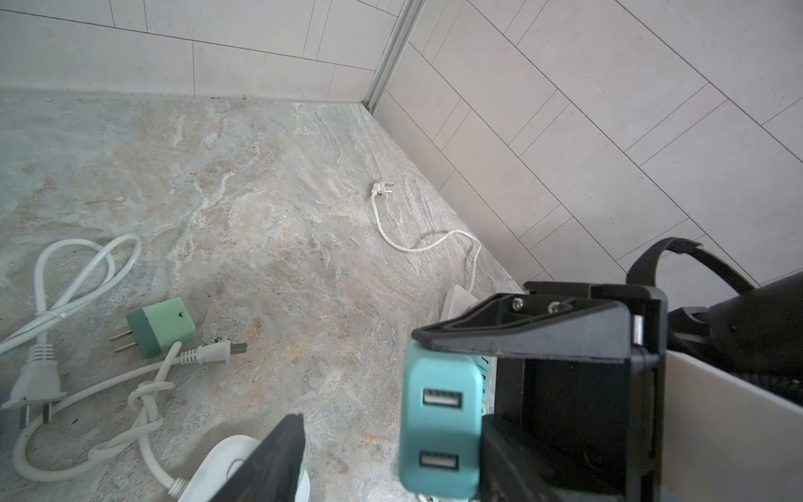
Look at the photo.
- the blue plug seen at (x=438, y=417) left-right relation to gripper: Right.
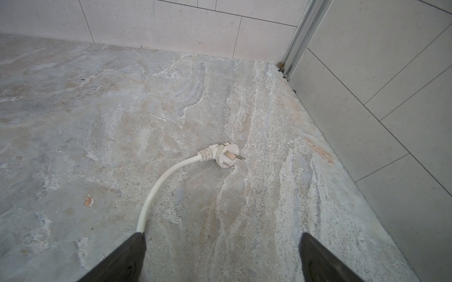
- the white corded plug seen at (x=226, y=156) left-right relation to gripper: Right.
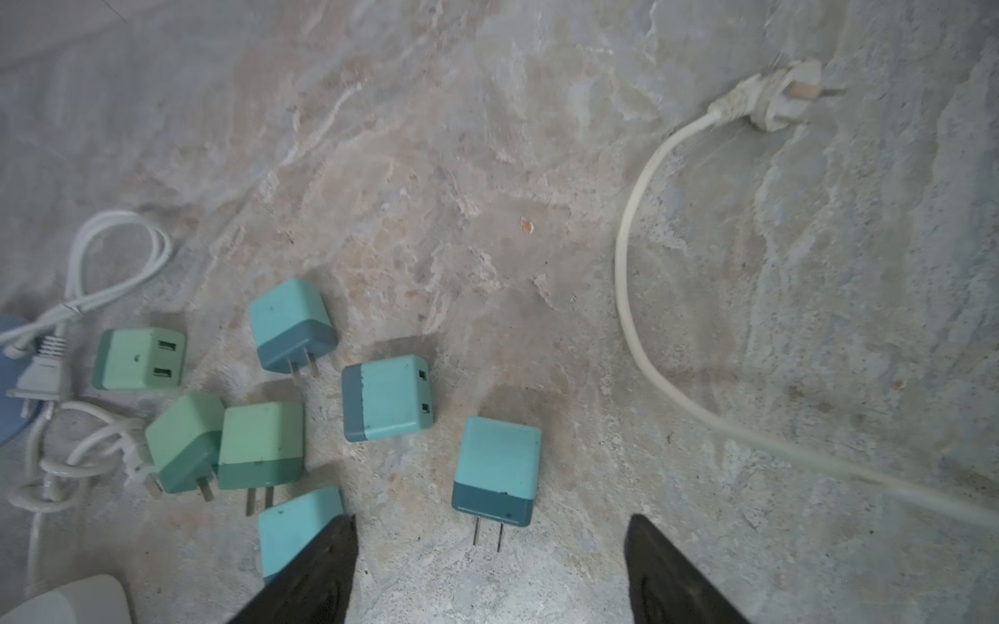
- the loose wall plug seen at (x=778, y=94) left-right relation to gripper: Right.
